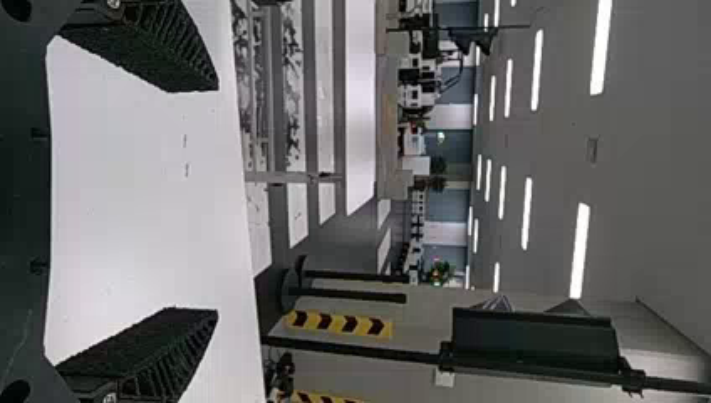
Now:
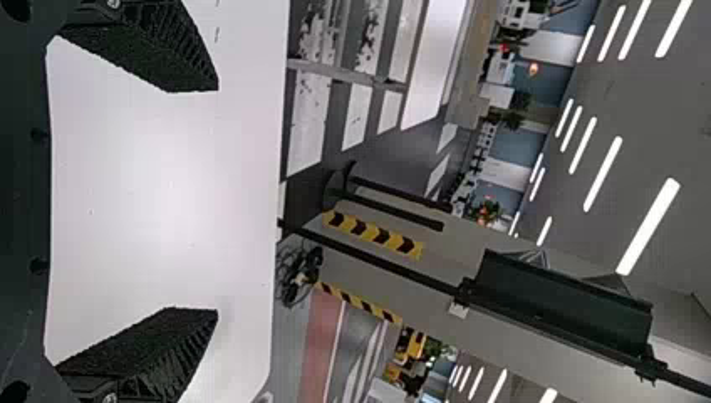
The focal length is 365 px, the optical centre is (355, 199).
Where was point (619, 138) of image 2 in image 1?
[529, 178]
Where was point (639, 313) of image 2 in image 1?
[603, 329]
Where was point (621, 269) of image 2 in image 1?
[573, 293]
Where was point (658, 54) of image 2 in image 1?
[533, 108]
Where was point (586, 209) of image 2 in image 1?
[524, 246]
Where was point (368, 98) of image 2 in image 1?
[304, 193]
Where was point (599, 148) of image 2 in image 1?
[516, 191]
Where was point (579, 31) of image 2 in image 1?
[467, 100]
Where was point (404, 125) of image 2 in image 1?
[349, 210]
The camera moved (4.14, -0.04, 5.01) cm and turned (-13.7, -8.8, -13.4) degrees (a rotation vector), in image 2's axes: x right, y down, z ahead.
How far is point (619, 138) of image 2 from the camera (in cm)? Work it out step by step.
Same point in image 1: (529, 178)
Lens distortion: small
With the camera's turn undone = (529, 178) rotated by (13.7, 8.8, 13.4) degrees = (622, 136)
Shift in x = 622 - 619 = 3 px, too small to triangulate
Depth by eye ≈ 551.2 cm
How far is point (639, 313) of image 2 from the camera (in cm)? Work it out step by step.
Same point in image 1: (603, 329)
Lens distortion: small
With the camera's turn undone = (603, 329) rotated by (13.7, 8.8, 13.4) degrees = (641, 308)
Shift in y = 308 - 313 = -5 px, too small to triangulate
Depth by eye ≈ 153.9 cm
